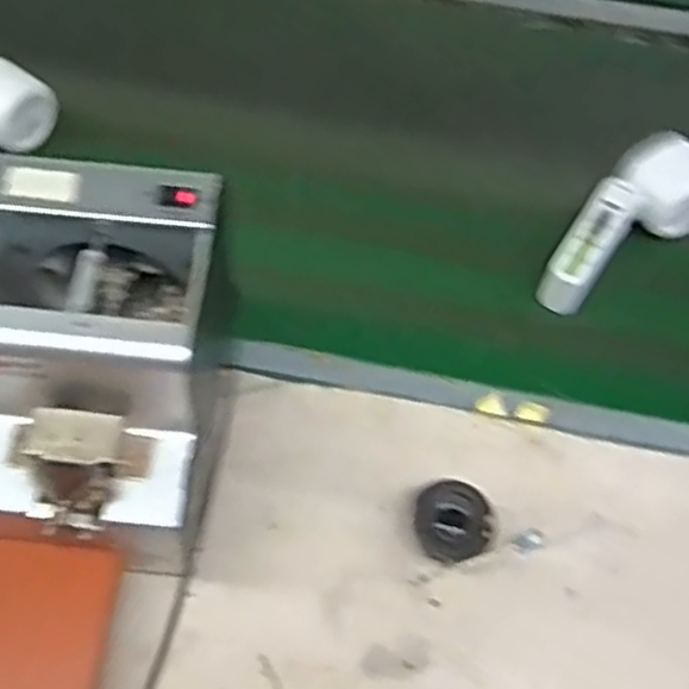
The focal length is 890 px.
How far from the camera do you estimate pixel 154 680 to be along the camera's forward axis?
1.546 ft

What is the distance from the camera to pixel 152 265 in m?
0.50

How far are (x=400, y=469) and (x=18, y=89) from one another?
0.41m

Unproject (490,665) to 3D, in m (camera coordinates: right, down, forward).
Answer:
(0.081, 0.179, 0.493)

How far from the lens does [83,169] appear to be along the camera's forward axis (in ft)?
1.57

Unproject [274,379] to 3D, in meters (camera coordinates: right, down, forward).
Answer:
(-0.045, 0.022, 0.564)

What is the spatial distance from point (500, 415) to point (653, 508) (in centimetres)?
10.6

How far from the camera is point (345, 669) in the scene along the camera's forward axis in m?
0.48

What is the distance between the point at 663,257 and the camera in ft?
2.36

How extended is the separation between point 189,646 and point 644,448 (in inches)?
11.84

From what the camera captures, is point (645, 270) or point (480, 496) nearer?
point (480, 496)

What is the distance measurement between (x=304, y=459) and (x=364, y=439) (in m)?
0.04

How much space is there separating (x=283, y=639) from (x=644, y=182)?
41.8 cm

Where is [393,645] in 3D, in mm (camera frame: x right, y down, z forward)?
(27, 168, 492)

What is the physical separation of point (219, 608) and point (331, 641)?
66 millimetres

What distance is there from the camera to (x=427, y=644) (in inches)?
19.49

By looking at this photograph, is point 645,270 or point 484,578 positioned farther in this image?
point 645,270

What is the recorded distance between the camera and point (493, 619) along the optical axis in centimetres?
50.6

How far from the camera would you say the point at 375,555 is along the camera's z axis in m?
0.52

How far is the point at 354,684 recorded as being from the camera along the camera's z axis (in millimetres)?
478
